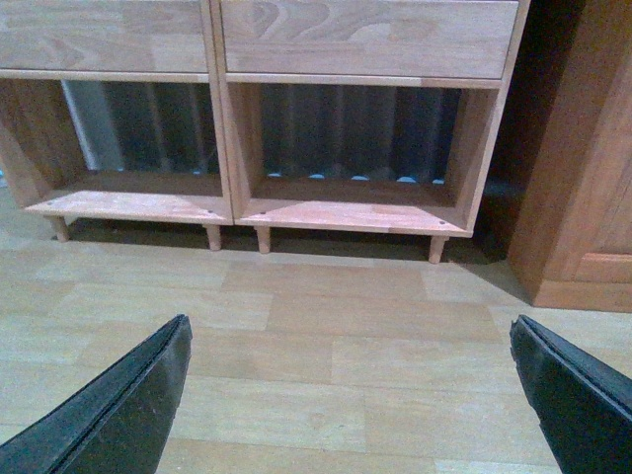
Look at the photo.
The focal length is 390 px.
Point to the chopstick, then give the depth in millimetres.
not in frame
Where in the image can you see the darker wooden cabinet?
(582, 148)
